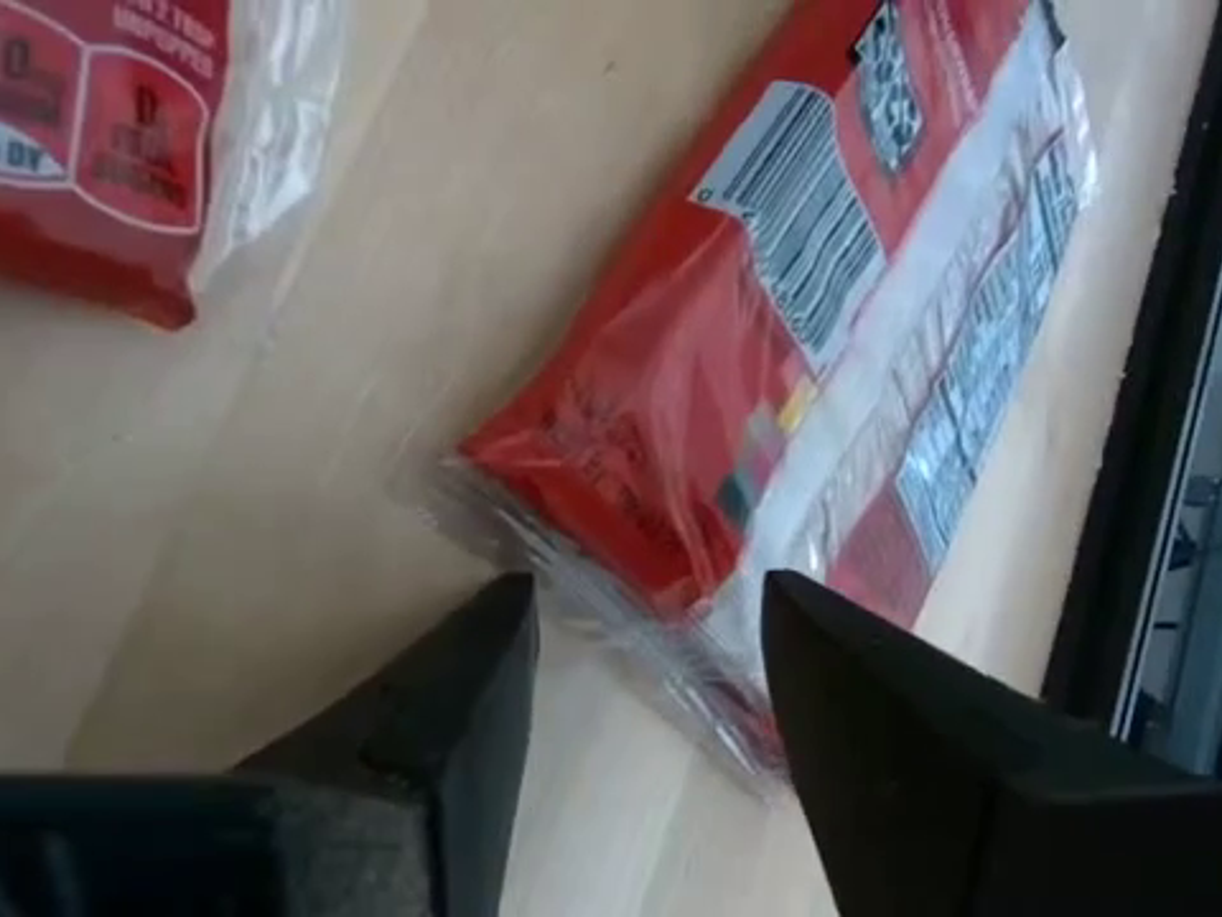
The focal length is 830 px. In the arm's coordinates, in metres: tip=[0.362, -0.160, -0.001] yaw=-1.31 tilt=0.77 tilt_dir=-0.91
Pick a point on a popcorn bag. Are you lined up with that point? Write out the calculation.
Popcorn bag: pixel (744, 434)
Where the gripper would land if lowered vertically: (642, 603)
Gap right in the picture ≈ 0.017 m
Gap up in the picture ≈ 0.021 m
Picture right, in the arm's axes = (cos(yaw), sin(yaw)) = (cos(-1.31), sin(-1.31)) = (0.258, -0.966)
Picture up, in the arm's axes = (-sin(yaw), cos(yaw)) = (0.966, 0.258)
Move = gap right × picture right + gap up × picture up = 0.017 × (0.258, -0.966) + 0.021 × (0.966, 0.258) = (0.025, -0.011) m
Target = tip + move = (0.362, -0.160) + (0.025, -0.011) = (0.387, -0.171) m
Length of the move = √(0.025² + (-0.011)²) = 0.027 m
Lined up (within 0.02 m)? 0.027 ≥ 0.02, so no
